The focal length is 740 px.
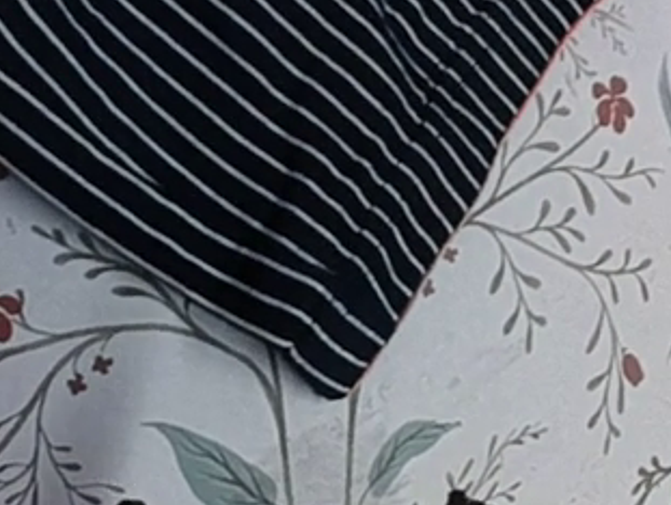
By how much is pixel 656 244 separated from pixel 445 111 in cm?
8.5

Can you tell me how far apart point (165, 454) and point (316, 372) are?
0.116 ft

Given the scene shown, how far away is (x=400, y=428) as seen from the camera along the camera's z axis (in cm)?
16.7

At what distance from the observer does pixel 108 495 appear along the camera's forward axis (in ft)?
0.456

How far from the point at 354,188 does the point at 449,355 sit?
1.87 inches

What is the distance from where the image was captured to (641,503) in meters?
0.196

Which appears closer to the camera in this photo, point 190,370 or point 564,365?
point 190,370

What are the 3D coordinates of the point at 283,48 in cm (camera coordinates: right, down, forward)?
(-1.1, -4.4, 15.6)

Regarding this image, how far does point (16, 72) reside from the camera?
0.133m

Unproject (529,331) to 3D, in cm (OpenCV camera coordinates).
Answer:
(5.0, 2.1, 18.4)

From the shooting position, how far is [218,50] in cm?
15.1

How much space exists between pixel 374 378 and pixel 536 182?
69mm

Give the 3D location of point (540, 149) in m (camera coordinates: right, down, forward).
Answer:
(0.056, -0.027, 0.192)

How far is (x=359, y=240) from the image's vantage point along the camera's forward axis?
0.508 ft

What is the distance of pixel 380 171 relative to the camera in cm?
16.2

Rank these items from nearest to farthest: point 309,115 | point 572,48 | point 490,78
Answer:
point 309,115 → point 490,78 → point 572,48

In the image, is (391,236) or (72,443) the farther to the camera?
(391,236)

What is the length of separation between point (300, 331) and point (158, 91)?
0.188 feet

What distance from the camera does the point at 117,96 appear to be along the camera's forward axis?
0.468 feet

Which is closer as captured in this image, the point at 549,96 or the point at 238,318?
the point at 238,318

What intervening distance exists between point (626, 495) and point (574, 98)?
11.5cm

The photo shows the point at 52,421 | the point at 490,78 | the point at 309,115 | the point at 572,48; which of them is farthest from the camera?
the point at 572,48

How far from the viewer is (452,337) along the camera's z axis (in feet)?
0.573
